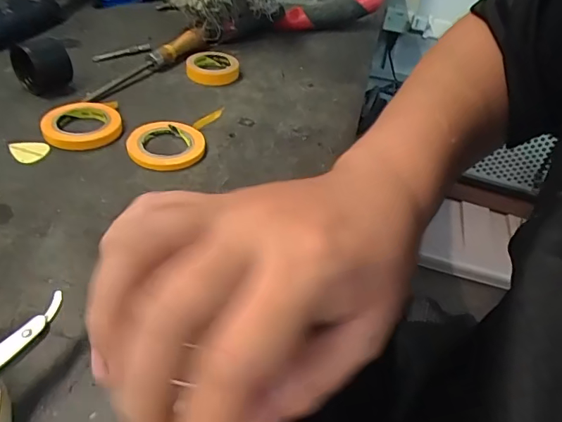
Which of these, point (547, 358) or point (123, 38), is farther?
point (123, 38)

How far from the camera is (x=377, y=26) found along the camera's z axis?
64.0cm

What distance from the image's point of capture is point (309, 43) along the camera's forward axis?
0.54 meters

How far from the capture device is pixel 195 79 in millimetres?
450

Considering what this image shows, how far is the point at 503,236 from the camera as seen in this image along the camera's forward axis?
3.200ft

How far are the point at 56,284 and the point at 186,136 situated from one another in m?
0.16

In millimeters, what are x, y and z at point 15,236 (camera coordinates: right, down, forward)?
(-162, 15, 277)

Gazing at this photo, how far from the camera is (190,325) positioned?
0.14 meters

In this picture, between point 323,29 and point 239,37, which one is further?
point 323,29

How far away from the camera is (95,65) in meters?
0.47

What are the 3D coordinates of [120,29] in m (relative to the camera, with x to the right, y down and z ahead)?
(-0.189, -0.214, 0.535)

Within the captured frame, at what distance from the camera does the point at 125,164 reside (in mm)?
338

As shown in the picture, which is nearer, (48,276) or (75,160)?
(48,276)

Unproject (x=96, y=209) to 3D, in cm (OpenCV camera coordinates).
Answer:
(-12.3, -0.1, 30.2)

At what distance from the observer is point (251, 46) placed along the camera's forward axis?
52.0 centimetres

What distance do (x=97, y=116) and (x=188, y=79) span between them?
106 millimetres

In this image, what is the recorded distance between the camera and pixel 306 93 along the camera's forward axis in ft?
1.49

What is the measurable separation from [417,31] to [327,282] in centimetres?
89.3

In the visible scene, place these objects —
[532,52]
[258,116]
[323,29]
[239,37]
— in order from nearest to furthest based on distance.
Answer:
[532,52] < [258,116] < [239,37] < [323,29]

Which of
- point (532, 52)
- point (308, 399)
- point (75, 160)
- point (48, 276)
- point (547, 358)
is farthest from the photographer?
point (75, 160)

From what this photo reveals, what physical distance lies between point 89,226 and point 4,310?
7.0 centimetres

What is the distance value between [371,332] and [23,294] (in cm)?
18.8

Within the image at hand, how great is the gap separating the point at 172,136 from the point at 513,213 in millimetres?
831
